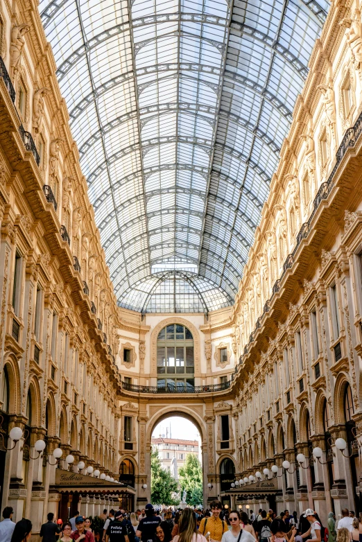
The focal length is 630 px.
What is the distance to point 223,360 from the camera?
59812 millimetres

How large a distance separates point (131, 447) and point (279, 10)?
40.5m

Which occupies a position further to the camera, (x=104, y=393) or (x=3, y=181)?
(x=104, y=393)

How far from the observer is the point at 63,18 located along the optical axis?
88.4ft

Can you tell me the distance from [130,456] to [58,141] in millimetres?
36263

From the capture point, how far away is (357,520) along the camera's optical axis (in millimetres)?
14734

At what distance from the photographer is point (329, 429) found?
22297 millimetres

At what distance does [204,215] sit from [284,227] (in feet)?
69.4

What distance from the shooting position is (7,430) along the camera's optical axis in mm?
19188

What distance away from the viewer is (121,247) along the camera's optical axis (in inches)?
2169

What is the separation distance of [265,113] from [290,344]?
13.0 metres

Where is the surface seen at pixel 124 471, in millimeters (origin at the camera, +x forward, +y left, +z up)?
(55594, 5016, -17818)

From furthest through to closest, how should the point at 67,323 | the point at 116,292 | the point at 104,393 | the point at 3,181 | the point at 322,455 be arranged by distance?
the point at 116,292 > the point at 104,393 > the point at 67,323 > the point at 322,455 > the point at 3,181

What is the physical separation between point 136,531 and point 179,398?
4644cm

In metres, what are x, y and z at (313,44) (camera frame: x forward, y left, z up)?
(26.36, -5.59, 9.56)

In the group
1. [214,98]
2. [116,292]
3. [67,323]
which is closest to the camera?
[67,323]

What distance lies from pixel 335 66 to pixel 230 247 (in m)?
32.4

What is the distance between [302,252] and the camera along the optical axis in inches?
999

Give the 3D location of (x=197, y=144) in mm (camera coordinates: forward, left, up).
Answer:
(42750, -1112, 8637)

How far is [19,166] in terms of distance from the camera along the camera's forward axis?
762 inches

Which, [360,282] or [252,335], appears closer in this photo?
[360,282]

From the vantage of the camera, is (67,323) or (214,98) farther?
(214,98)

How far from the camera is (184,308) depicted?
64.8 metres
